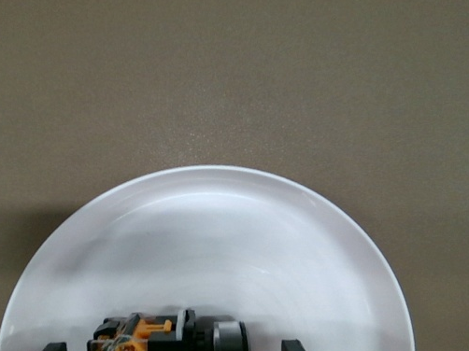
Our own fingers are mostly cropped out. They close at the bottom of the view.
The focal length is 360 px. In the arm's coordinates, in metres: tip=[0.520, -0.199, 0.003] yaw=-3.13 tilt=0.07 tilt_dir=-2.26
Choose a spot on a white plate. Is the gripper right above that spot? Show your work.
White plate: pixel (240, 243)
Where the gripper would land: (174, 347)
Error right in the image: about 0.032 m
Error up in the image: about 0.047 m
Image right, in the arm's axes = (cos(yaw), sin(yaw)) = (cos(-3.13), sin(-3.13)) = (-1.000, -0.012)
Image up, in the arm's axes = (-sin(yaw), cos(yaw)) = (0.012, -1.000)
Move = error right * image right + error up * image up = 0.032 * (-1.000, -0.012) + 0.047 * (0.012, -1.000) = (-0.031, -0.047) m
Target = tip + move = (0.520, -0.199) + (-0.031, -0.047) = (0.489, -0.246) m
Length of the move = sqrt((-0.031)^2 + (-0.047)^2) = 0.056 m
Lined up (within 0.02 m)? 0.056 >= 0.02, so no
